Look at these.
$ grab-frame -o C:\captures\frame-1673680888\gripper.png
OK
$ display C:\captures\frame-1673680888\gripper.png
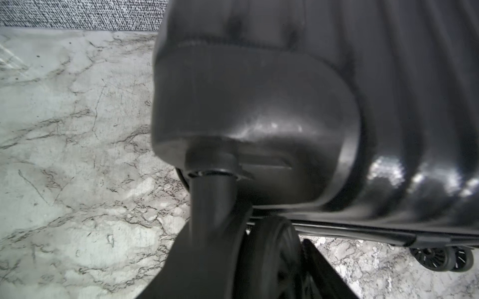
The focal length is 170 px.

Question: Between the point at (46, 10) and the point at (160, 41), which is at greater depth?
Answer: point at (46, 10)

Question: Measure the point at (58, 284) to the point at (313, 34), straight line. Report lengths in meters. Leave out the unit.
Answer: 0.339

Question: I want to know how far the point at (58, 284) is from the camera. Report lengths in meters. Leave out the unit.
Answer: 0.199

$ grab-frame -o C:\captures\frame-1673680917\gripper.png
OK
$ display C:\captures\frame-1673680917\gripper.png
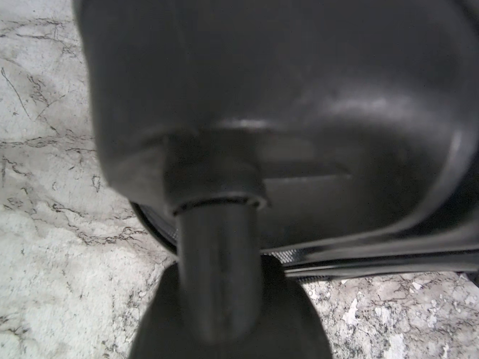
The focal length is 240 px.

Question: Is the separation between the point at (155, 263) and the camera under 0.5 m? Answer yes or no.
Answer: yes

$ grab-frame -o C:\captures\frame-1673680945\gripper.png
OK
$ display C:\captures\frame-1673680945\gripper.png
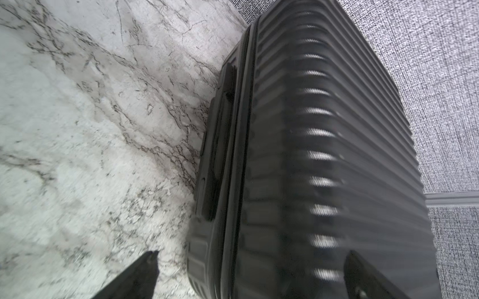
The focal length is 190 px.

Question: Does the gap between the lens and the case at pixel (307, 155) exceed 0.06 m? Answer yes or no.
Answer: yes

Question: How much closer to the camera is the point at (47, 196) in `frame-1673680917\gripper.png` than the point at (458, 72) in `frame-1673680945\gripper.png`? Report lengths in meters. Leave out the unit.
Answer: 0.210

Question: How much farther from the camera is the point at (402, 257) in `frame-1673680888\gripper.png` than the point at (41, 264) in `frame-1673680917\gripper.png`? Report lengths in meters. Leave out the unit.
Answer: 0.068

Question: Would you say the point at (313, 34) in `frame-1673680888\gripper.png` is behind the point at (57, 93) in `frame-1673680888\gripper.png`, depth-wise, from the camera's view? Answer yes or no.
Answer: no

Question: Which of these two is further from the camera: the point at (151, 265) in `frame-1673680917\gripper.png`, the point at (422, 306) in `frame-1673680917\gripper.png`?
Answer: point at (422, 306) in `frame-1673680917\gripper.png`

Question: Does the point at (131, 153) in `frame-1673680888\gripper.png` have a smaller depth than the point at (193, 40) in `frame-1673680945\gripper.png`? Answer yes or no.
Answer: yes

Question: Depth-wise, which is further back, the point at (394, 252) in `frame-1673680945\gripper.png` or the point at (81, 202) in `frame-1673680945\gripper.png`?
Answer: point at (81, 202) in `frame-1673680945\gripper.png`

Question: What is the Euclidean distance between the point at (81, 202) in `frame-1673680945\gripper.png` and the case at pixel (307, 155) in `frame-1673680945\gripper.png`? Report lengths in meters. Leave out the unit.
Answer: 0.240

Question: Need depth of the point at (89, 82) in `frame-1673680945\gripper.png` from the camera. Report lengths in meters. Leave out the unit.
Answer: 0.241

